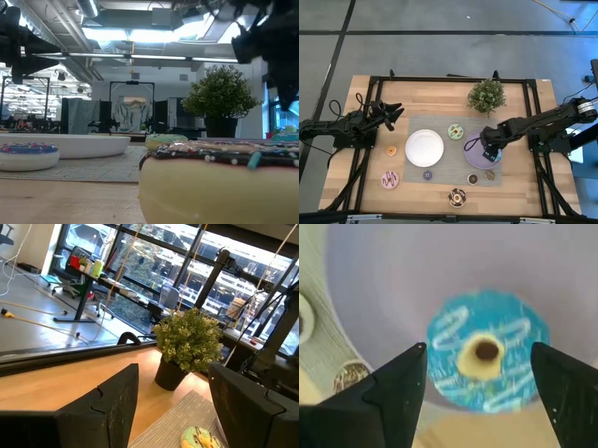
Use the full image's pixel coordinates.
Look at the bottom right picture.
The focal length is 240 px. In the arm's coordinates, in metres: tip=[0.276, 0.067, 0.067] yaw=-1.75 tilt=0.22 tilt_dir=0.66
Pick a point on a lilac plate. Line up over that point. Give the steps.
Lilac plate: pixel (410, 247)
Going straight down, the gripper lands at: (489, 332)
Error right in the image ≈ -0.059 m
Error up in the image ≈ 0.052 m
Image right, in the arm's axes = (cos(yaw), sin(yaw)) = (cos(-1.75), sin(-1.75)) = (-0.178, -0.984)
Image up, in the arm's axes = (-sin(yaw), cos(yaw)) = (0.984, -0.178)
Move = error right × image right + error up × image up = -0.059 × (-0.178, -0.984) + 0.052 × (0.984, -0.178) = (0.062, 0.049) m
Goal = tip + move = (0.276, 0.067) + (0.062, 0.049) = (0.338, 0.116) m
Length of the move = √(0.062² + 0.049²) = 0.079 m
Lined up before the move (within 0.02 m)? 0.079 ≥ 0.02, so no
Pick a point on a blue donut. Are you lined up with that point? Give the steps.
Blue donut: pixel (482, 361)
Going straight down, the gripper lands at: (489, 332)
Error right in the image ≈ -0.005 m
Error up in the image ≈ -0.023 m
Image right, in the arm's axes = (cos(yaw), sin(yaw)) = (cos(-1.75), sin(-1.75)) = (-0.178, -0.984)
Image up, in the arm's axes = (-sin(yaw), cos(yaw)) = (0.984, -0.178)
Move = error right × image right + error up × image up = -0.005 × (-0.178, -0.984) + (-0.023) × (0.984, -0.178) = (-0.022, 0.009) m
Goal = tip + move = (0.276, 0.067) + (-0.022, 0.009) = (0.254, 0.076) m
Length of the move = √((-0.022)² + 0.009²) = 0.024 m
Lined up (within 0.02 m)? 0.024 ≥ 0.02, so no
